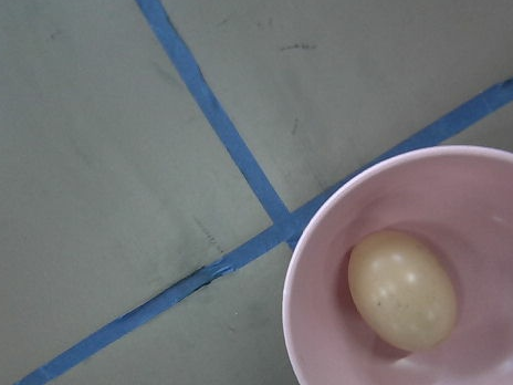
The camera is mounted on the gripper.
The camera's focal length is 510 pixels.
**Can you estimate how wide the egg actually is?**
Approx. 5.8 cm

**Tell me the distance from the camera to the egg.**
Approx. 22.6 cm

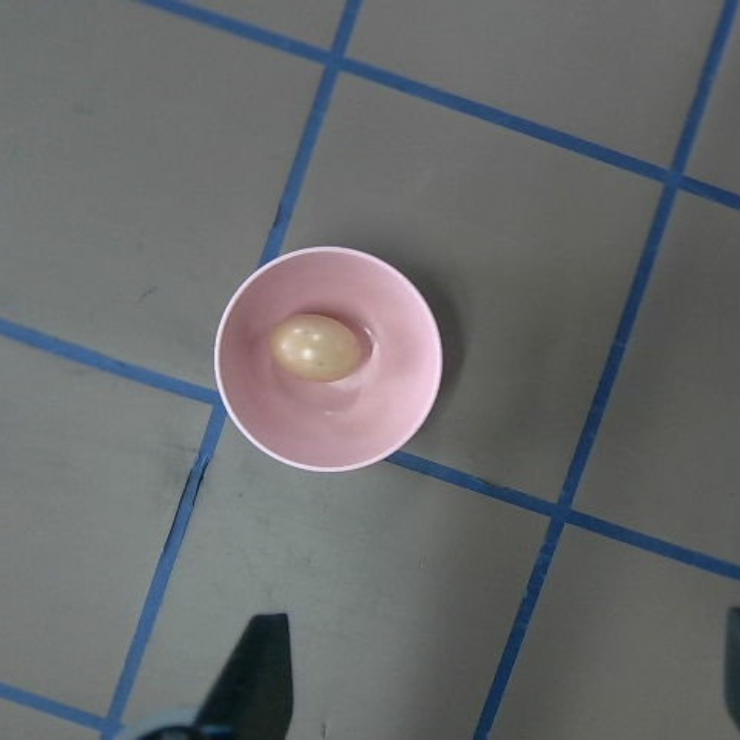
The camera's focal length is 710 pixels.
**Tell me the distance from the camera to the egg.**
Approx. 46.9 cm

